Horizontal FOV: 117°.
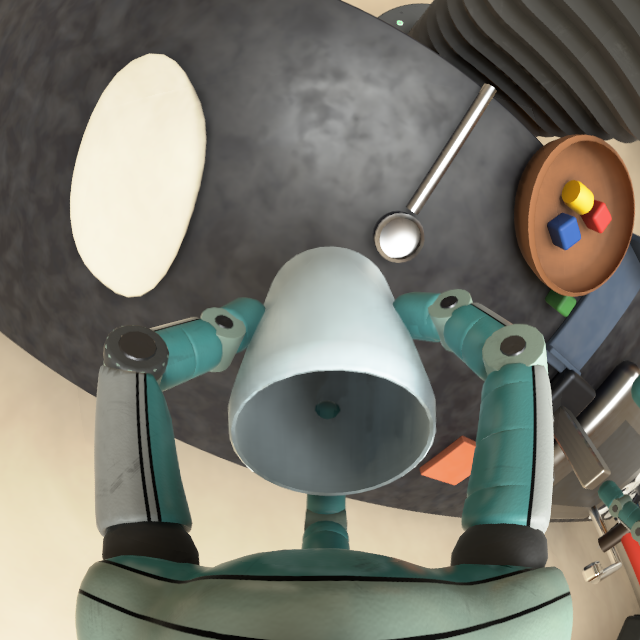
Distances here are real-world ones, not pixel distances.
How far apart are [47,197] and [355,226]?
0.415 m

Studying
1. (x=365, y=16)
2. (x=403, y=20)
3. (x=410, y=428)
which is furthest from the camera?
(x=403, y=20)

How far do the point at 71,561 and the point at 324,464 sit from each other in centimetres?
68.1

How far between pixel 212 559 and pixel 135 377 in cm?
72.3

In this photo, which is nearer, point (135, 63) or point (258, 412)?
point (258, 412)

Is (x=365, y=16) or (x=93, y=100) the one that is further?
(x=93, y=100)

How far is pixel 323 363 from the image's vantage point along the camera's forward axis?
0.246 feet

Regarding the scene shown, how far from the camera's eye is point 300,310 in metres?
0.098

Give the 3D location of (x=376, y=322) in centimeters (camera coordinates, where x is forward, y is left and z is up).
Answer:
(9.3, -1.7, -0.1)

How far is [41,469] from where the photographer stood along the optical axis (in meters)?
0.444

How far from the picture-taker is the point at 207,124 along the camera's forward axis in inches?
10.45

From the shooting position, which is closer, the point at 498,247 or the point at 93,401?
the point at 498,247

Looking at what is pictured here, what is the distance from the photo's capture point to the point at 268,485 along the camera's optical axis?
77.3 cm

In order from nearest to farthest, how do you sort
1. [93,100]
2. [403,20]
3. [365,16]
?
[365,16] < [93,100] < [403,20]

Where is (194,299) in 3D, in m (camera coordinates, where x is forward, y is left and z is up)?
(0.364, 0.154, 0.025)

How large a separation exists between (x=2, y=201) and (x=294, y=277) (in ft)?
1.746

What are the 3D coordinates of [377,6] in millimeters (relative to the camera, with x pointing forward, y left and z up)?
(745, -218, 1187)

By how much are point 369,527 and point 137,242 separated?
0.940 m

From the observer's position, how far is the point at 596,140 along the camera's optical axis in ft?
0.682

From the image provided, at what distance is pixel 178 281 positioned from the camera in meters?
0.352

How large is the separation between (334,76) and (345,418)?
30.3 cm

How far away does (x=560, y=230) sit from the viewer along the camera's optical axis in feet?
0.911

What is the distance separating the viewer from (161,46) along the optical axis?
21.5cm
